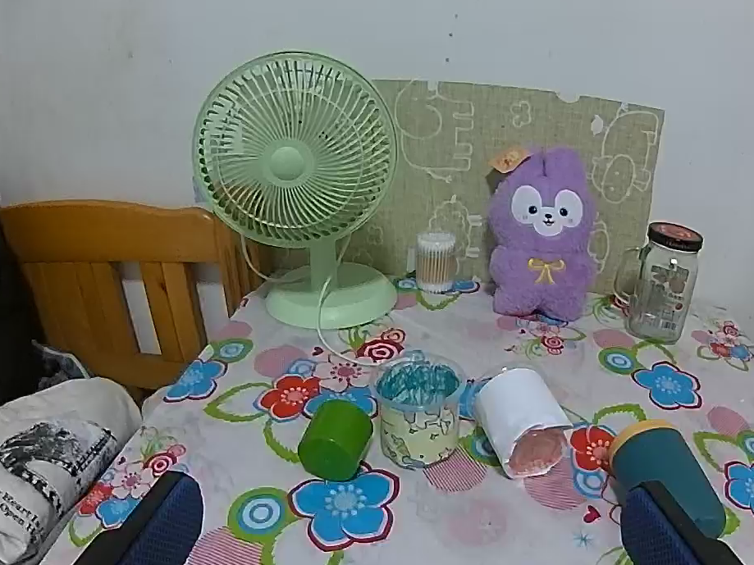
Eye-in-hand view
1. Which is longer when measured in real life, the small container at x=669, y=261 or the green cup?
small container
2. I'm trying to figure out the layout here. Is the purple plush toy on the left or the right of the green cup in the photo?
right
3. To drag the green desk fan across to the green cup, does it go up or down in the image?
down
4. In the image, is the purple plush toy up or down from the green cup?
up
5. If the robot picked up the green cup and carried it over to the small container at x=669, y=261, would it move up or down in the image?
up
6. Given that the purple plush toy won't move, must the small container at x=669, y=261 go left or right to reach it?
left
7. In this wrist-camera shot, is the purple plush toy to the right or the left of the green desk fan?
right
